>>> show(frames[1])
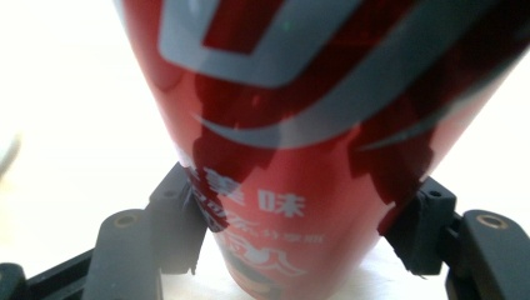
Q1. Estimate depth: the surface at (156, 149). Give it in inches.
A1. about 7 inches

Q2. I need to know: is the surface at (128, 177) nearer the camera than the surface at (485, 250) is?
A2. no

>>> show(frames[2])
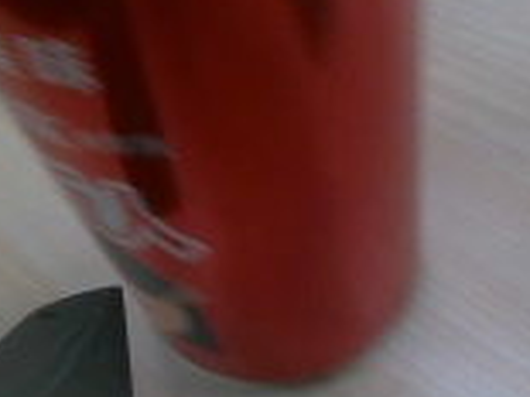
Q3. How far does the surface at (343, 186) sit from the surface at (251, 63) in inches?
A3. about 1 inch

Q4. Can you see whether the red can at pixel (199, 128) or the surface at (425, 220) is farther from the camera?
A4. the surface at (425, 220)

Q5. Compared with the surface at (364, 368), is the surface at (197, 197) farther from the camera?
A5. no

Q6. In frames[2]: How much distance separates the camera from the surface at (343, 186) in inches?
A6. about 4 inches

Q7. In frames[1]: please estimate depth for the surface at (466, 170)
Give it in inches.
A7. about 6 inches

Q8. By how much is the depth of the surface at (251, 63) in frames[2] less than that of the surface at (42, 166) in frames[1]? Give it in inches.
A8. 4 inches

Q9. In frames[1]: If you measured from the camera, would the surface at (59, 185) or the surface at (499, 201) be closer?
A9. the surface at (499, 201)

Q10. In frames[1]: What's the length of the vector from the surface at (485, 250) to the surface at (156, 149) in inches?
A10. about 7 inches

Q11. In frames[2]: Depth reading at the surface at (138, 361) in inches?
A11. about 6 inches

